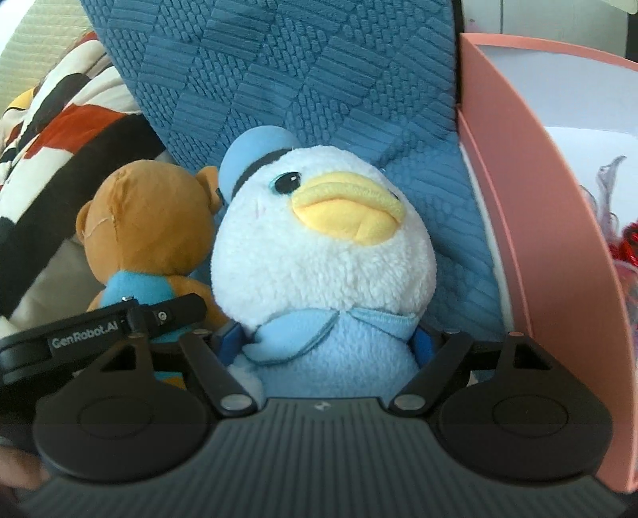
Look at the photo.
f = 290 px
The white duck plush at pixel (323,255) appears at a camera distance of 4 in.
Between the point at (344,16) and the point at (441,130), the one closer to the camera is the point at (344,16).
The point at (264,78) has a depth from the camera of 11 in.
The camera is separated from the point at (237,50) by 10 in.
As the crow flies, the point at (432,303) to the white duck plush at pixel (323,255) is 6 in.
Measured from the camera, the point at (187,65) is 10 in away.
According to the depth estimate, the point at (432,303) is 8 in from the camera.
